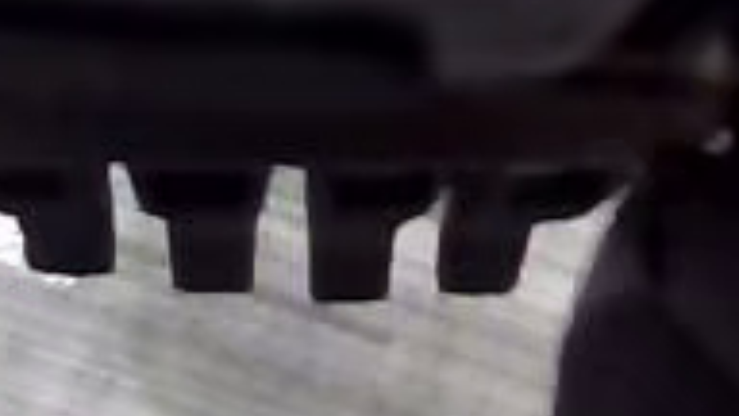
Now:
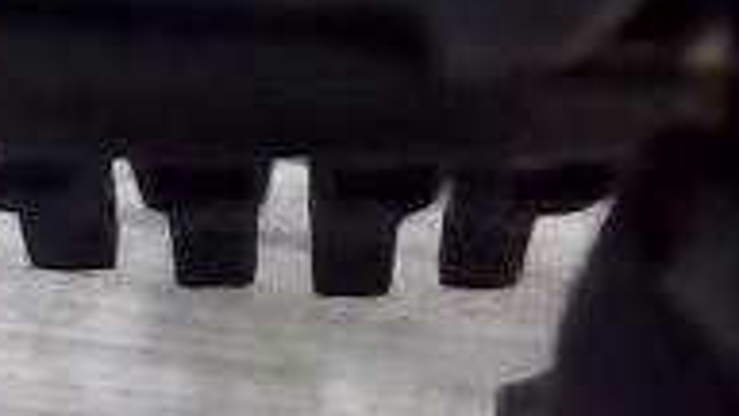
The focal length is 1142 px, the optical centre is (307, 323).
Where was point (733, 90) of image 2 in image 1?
on the gripper
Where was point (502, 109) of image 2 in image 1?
on the gripper
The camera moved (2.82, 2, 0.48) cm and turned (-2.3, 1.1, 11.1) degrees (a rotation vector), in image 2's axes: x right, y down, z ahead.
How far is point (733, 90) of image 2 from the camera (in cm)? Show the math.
In image 1: it moves with the camera, so can't triangulate
Depth: about 6.5 cm
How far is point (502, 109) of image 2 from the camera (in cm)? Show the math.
In image 1: it moves with the camera, so can't triangulate
Depth: about 7.0 cm
